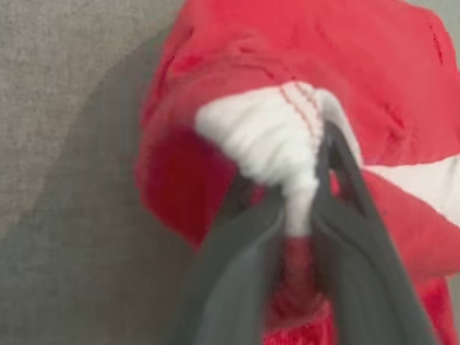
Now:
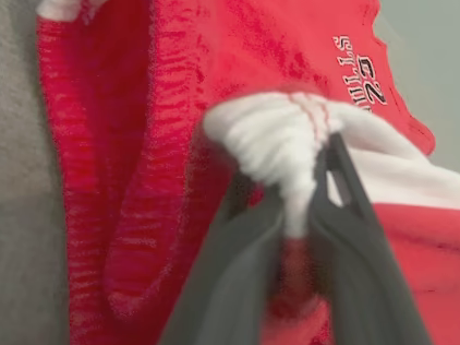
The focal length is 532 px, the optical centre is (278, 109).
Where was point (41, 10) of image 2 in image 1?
moved
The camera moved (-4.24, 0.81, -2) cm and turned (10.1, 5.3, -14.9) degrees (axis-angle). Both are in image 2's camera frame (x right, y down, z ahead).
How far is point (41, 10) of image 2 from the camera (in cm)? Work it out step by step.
In image 1: it moved, so can't triangulate
Estimated depth ≈ 15.0 cm
